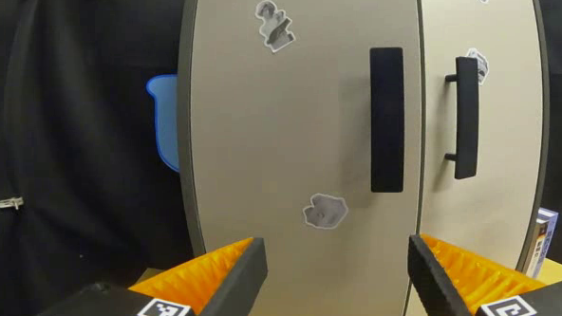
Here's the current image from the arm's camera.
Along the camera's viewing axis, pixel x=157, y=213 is 849 millimeters out.
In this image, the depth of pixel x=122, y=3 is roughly 704 millimeters.
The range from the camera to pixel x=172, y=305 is 87 millimeters.
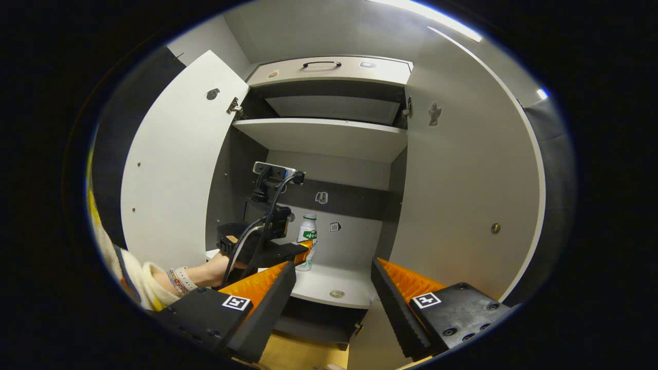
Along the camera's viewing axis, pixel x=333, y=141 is 433 millimeters out.
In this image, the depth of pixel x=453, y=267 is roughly 95 millimeters.
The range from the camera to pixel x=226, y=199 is 426 millimeters.
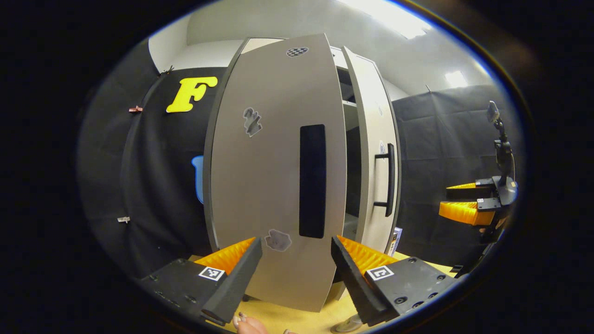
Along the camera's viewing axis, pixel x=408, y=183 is 1027 millimeters out.
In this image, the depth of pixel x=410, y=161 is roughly 1027 millimeters.
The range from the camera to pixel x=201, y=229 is 642 millimeters.
